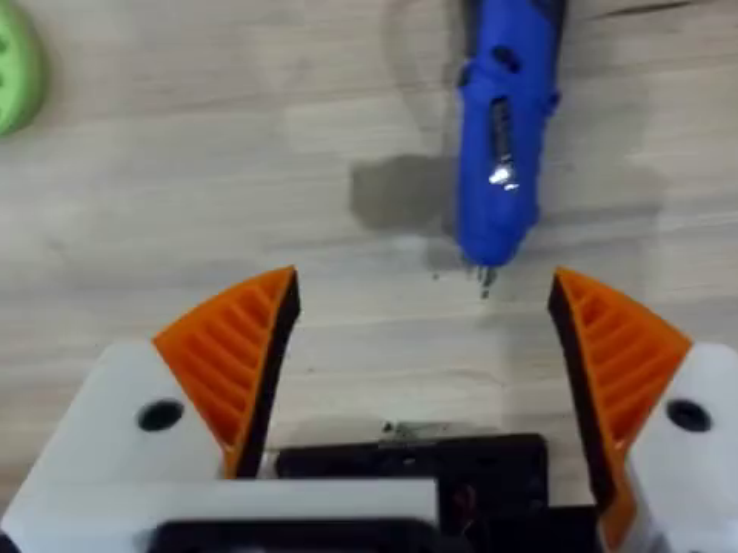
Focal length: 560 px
Can you see whether the spot at <179, 238> or the screwdriver at <503, 139> is farther from the camera? -> The spot at <179, 238>
What's the range from the camera to the spot at <366, 97>, in cm? No need to be exact. -> 33 cm
Along the viewing direction, how far away is the spot at <574, 129>, in cm? No need to be exact. -> 32 cm
At what distance from the camera does the spot at <411, 346> appear, in cm? No need to be exact. -> 38 cm
Estimate depth: the spot at <425, 437>. Measure in cm. No need to be exact. -> 41 cm
please estimate depth for the spot at <306, 315>
Measure in cm. No need to be exact. -> 38 cm
Along the viewing direction, how far away is the spot at <615, 152>, in cm? No need to be exact. -> 33 cm
I'm wondering how far the spot at <366, 97> is from the screwdriver at <503, 139>. Measure in cm. No need to be exact. -> 9 cm
